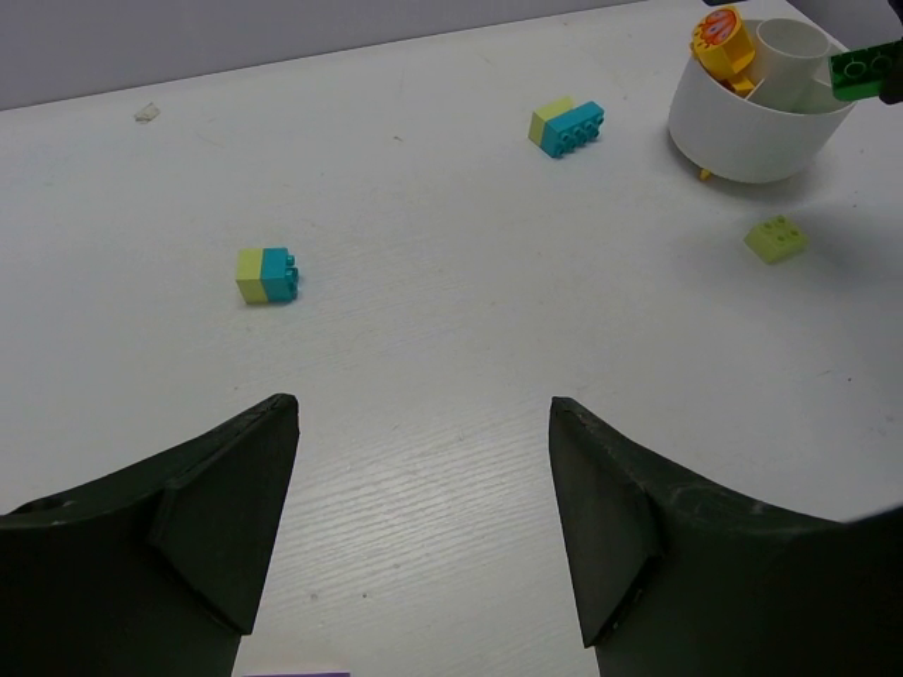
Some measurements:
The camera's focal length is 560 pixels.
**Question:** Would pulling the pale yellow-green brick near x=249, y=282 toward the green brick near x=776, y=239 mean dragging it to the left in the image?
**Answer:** no

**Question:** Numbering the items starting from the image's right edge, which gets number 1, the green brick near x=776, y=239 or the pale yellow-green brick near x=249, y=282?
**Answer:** the green brick

